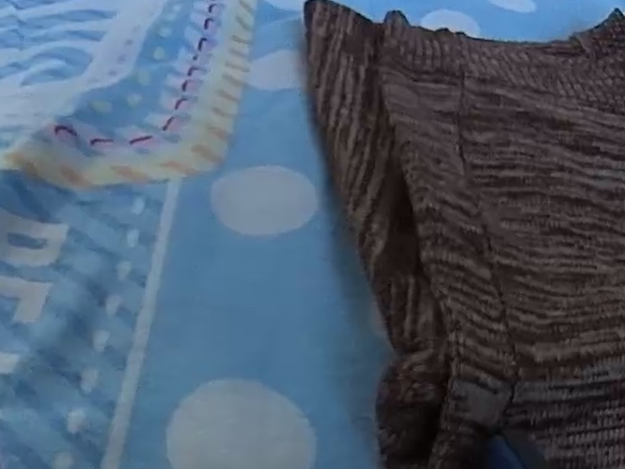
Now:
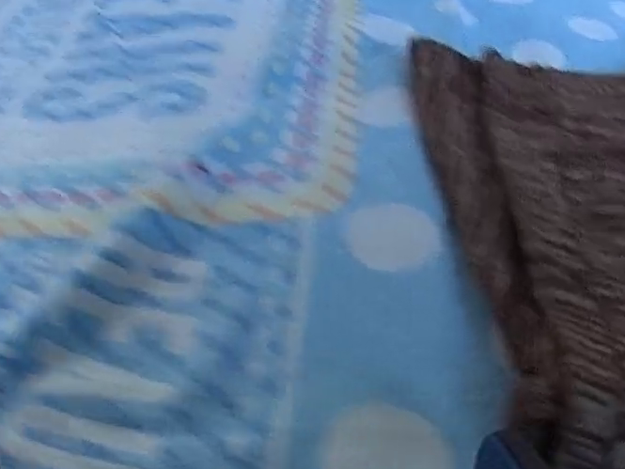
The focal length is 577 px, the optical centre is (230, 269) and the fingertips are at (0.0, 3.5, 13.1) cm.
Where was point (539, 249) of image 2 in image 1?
[430, 207]
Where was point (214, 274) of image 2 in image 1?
[71, 239]
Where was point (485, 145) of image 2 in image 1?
[375, 103]
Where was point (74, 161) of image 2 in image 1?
out of view
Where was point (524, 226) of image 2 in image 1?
[413, 183]
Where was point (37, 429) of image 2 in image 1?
out of view
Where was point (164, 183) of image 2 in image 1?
[30, 146]
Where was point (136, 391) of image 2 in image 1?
out of view
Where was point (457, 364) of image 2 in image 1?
[324, 337]
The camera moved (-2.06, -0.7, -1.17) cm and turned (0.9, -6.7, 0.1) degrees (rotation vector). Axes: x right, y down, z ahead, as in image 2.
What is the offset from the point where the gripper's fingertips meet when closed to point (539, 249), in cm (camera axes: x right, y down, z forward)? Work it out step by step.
Match in image 1: (430, 207)
Lens distortion: too large to triangulate
Depth by eye ≈ 14.9 cm
Right of the camera ≈ 8.9 cm
Down from the camera ≈ -0.6 cm
Offset = (right, down, depth) - fingertips = (8.9, -0.6, 14.9) - (0.0, 3.5, 13.1) = (8.9, -4.1, 1.8) cm
Between the fingers? no
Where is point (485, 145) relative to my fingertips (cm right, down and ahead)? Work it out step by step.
Match in image 1: (375, 103)
Lens distortion: too large to triangulate
Depth by eye ≈ 18.5 cm
Right of the camera ≈ 9.0 cm
Down from the camera ≈ -4.4 cm
Offset = (right, down, depth) - fingertips = (9.0, -4.4, 18.5) - (0.0, 3.5, 13.1) = (9.0, -7.9, 5.4) cm
Between the fingers? no
